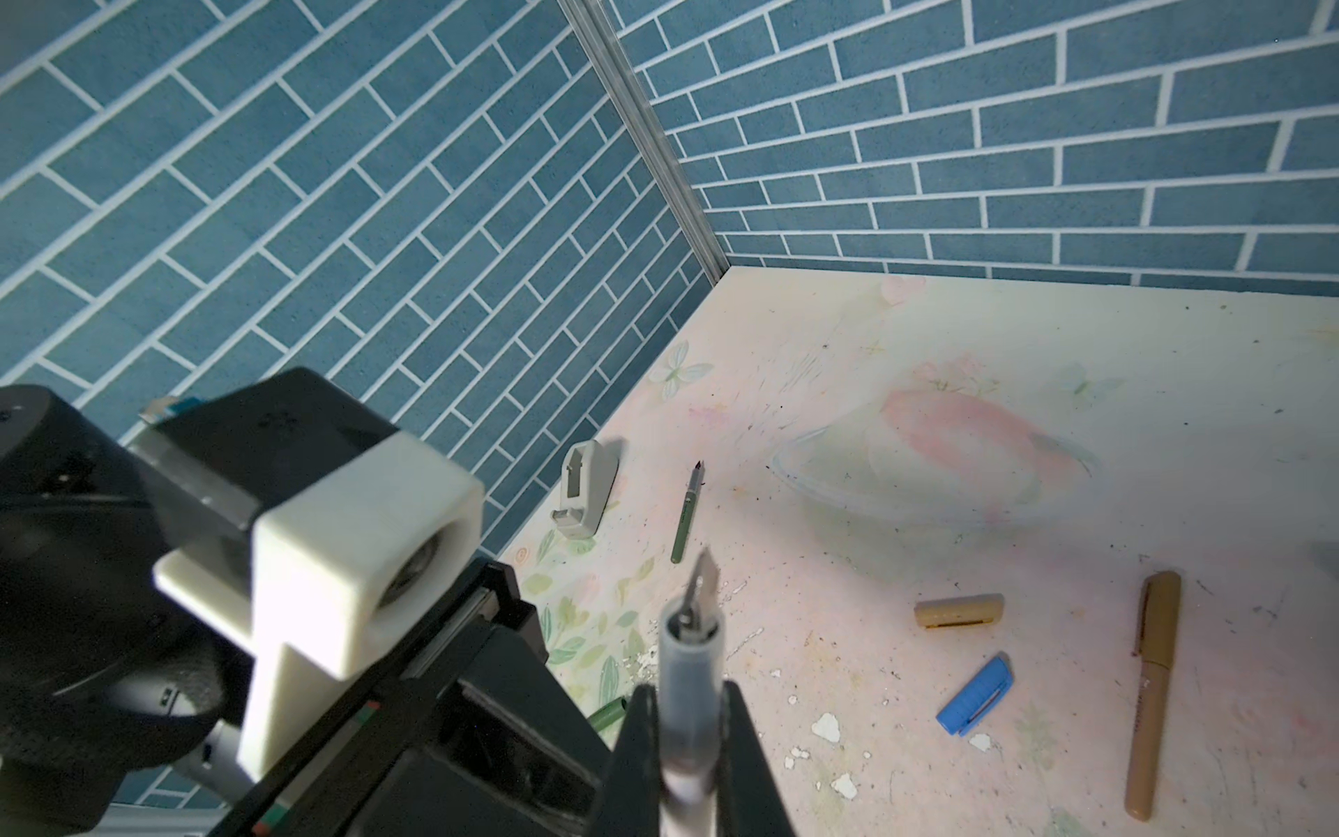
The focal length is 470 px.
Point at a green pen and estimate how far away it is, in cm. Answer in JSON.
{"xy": [694, 480], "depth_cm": 56.4}
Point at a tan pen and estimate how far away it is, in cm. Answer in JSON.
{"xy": [1160, 605], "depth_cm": 29.5}
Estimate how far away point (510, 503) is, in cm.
73.6
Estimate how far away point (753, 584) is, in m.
0.457
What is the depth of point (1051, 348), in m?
0.439
